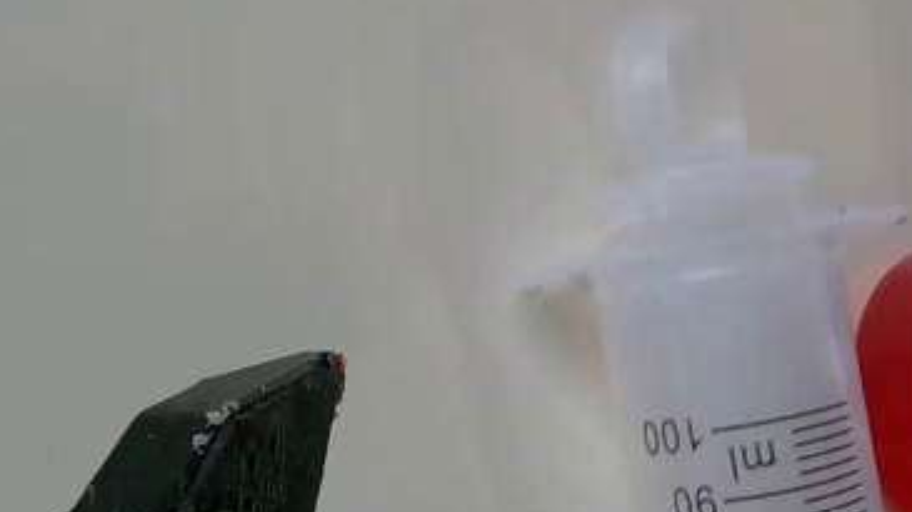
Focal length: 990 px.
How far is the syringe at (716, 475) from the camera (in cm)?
15.5
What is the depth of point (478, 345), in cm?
15.6
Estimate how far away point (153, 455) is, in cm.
7.0
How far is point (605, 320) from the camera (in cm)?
16.4
